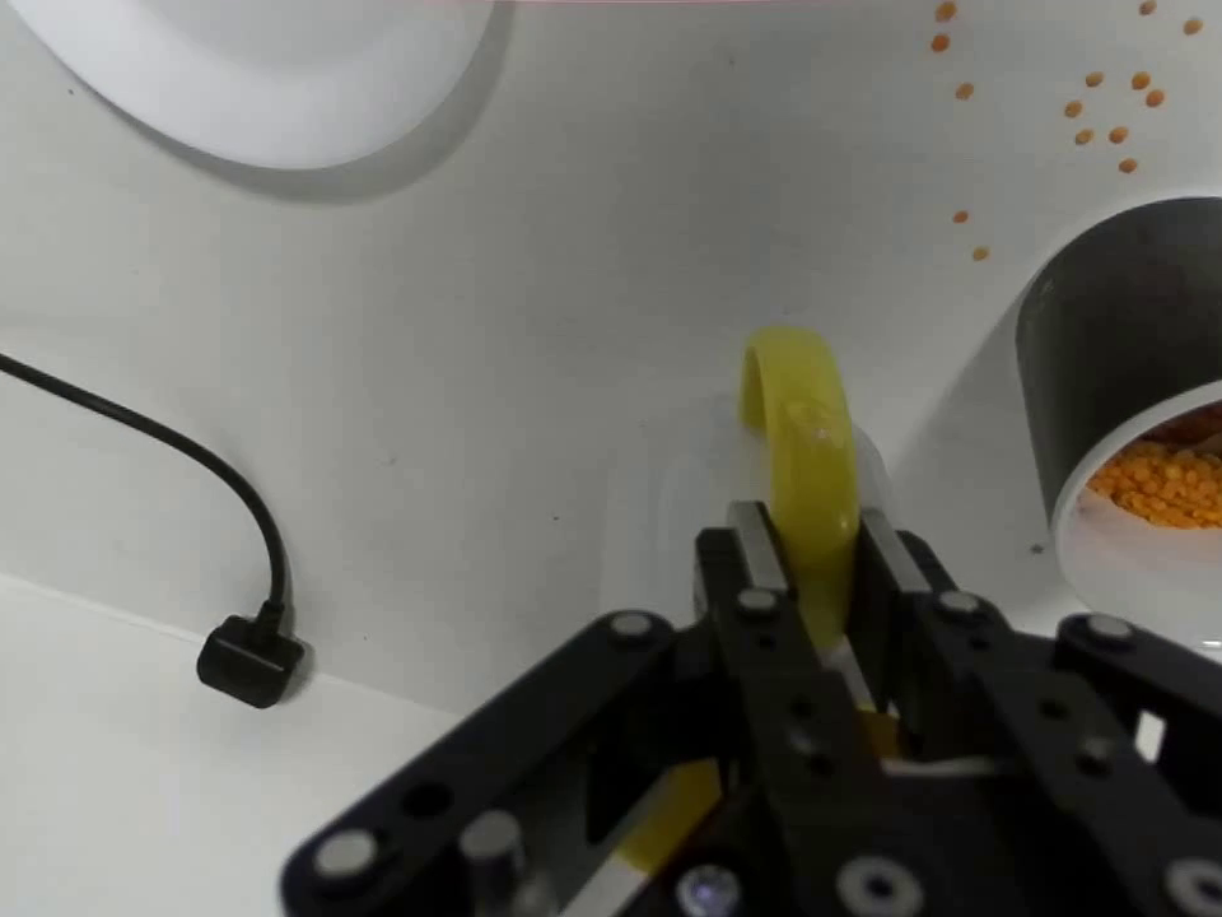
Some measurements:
Edge to edge, how wide is the black plug? Answer in a sentence. -> I'd put it at 1.9 inches.
Tell me the distance from the viewpoint to the dark mug. Tell me briefly. -> 8.4 inches or so.
Which is nearer to us in this shot, the black plug or the white plate? Answer in a sentence. -> The white plate is closer to the camera.
